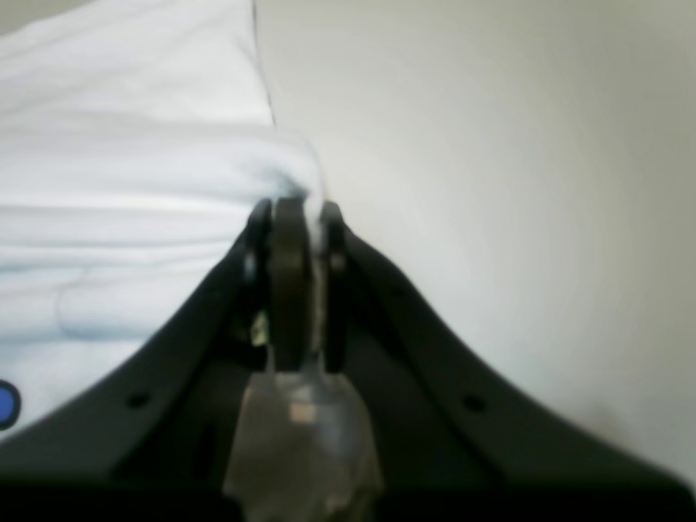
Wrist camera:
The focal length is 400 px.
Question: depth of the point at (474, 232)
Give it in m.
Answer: about 0.144 m

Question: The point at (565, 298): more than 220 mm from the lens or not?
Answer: nope

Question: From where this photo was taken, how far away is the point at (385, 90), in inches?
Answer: about 6.0 in

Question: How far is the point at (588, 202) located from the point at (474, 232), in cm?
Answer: about 3.9 cm

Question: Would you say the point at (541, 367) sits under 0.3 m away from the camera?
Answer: yep

